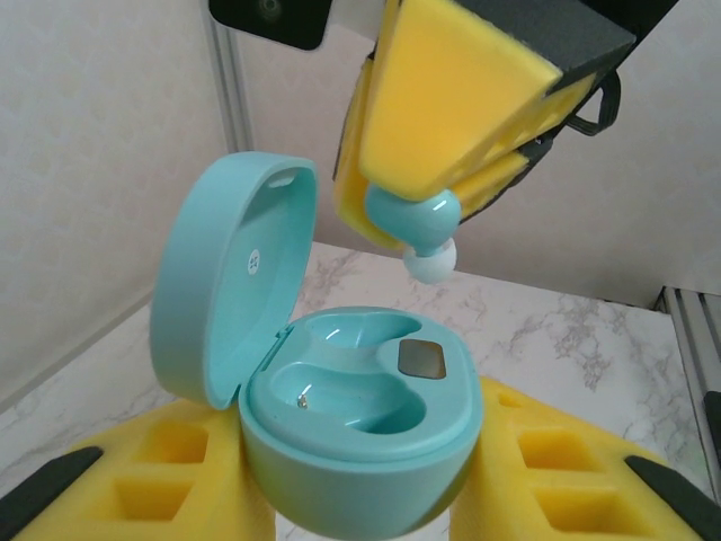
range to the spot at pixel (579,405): 0.48 meters
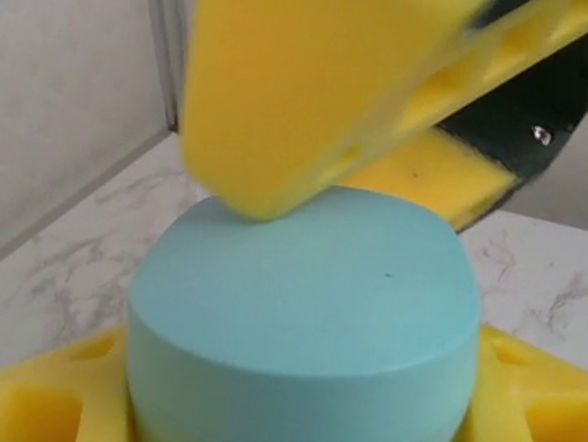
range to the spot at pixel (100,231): 0.67 meters
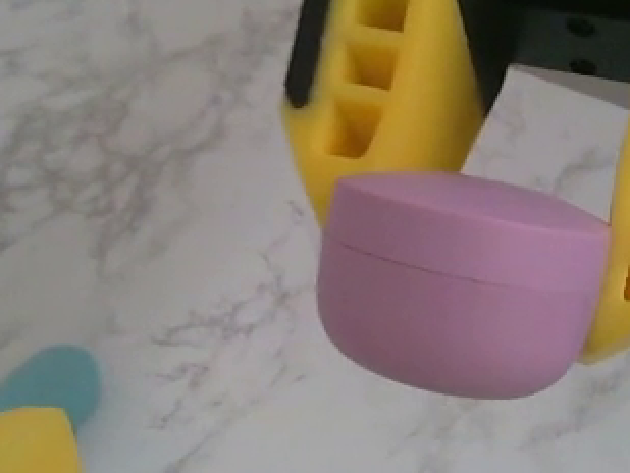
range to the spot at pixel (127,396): 0.44 meters
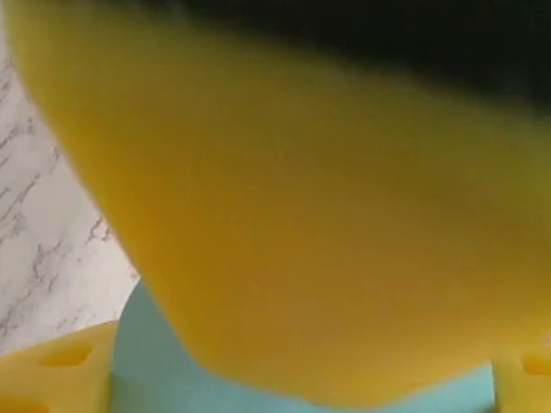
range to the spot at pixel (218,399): 0.07 meters
